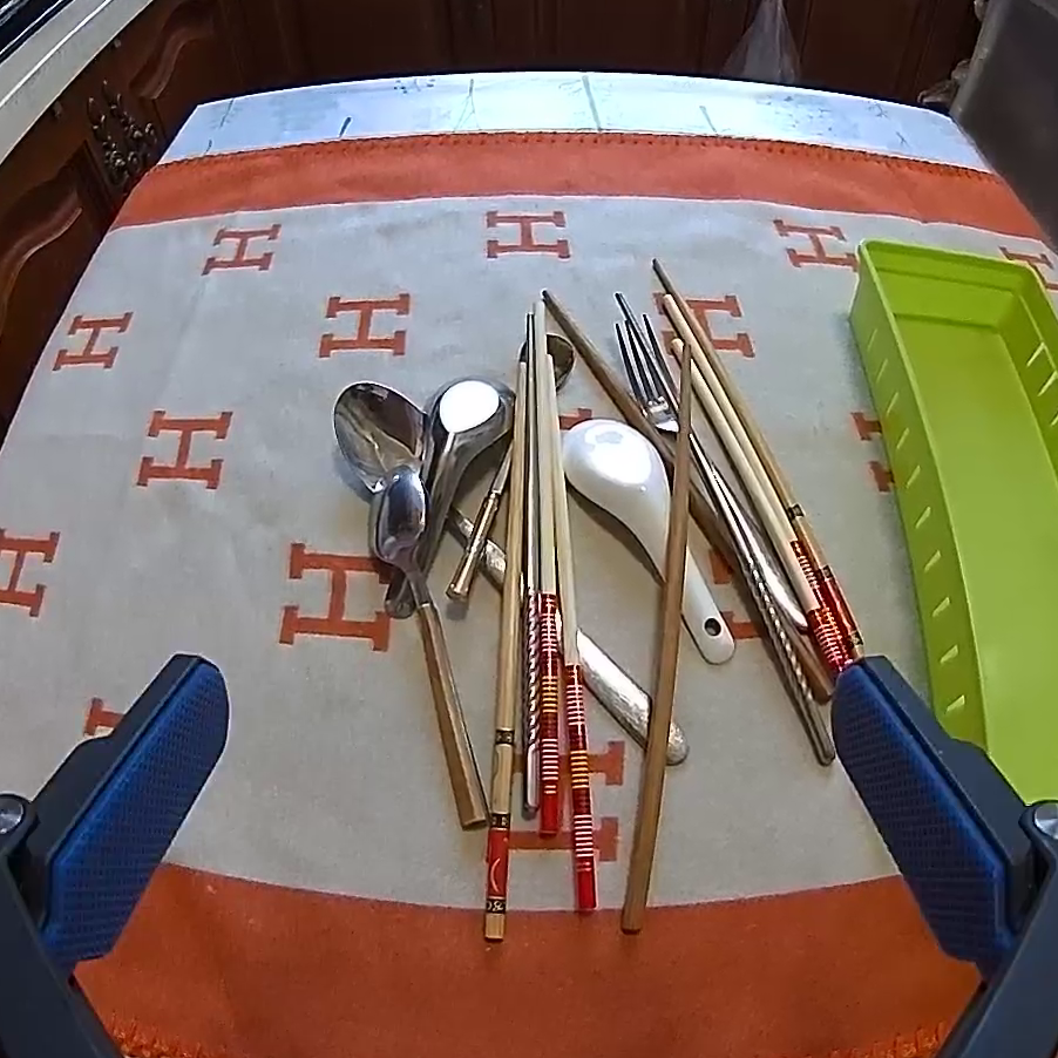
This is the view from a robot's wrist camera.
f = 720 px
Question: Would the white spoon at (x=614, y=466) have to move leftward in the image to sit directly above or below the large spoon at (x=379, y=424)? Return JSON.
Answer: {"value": "yes"}

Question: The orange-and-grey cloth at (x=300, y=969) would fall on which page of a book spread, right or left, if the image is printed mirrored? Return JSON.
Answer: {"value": "right"}

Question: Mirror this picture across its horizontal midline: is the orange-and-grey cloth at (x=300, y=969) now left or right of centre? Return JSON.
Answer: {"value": "left"}

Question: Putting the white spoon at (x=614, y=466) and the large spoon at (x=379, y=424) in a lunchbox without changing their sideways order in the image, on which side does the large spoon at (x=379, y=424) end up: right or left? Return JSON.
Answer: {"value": "left"}

